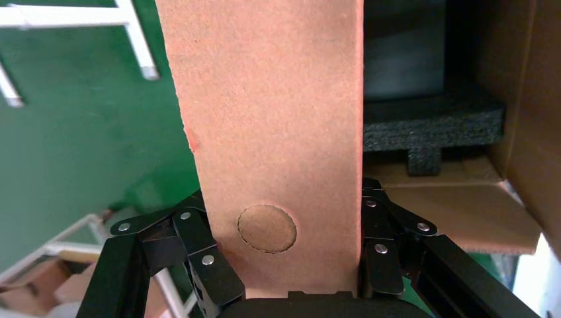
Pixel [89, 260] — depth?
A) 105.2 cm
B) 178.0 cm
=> A)
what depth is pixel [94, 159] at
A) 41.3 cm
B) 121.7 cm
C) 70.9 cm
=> B)
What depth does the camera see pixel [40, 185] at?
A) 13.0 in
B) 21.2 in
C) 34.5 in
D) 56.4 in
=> D)
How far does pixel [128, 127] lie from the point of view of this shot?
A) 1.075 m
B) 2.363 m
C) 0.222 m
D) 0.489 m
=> A)
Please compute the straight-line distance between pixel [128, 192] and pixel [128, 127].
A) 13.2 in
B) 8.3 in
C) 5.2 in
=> A)
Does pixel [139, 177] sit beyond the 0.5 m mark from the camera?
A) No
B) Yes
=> B)
